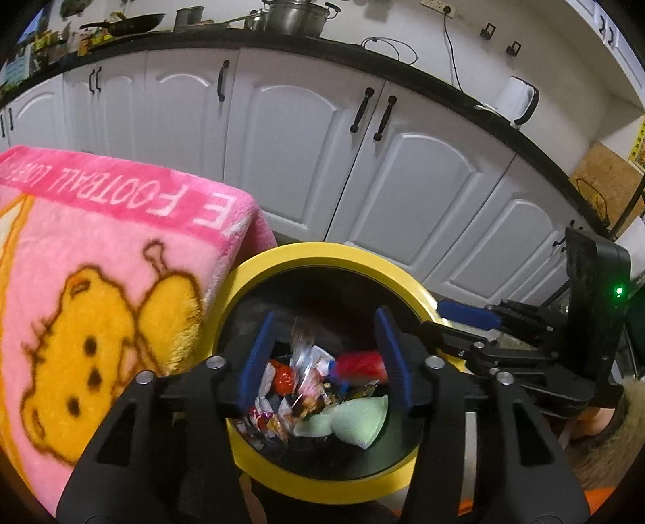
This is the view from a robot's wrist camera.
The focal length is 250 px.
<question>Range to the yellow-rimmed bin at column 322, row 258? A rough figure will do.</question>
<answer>about 28 cm</answer>
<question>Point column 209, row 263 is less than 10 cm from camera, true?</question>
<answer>no</answer>
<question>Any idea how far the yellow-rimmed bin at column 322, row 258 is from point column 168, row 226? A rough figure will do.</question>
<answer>about 17 cm</answer>
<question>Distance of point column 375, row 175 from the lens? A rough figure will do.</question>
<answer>about 64 cm</answer>
